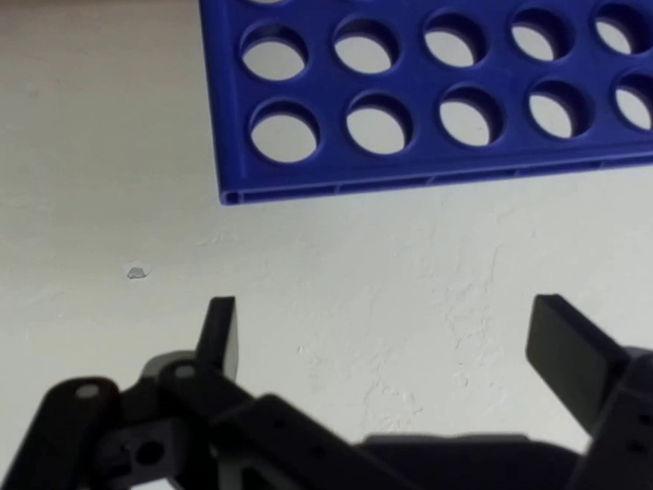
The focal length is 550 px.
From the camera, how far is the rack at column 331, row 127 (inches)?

7.7 inches

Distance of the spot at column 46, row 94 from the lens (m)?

0.406 metres

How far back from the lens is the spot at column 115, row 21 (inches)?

16.9 inches

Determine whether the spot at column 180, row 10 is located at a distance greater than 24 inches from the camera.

no

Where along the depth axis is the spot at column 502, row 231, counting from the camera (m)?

0.457 metres

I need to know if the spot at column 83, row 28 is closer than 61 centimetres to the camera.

yes

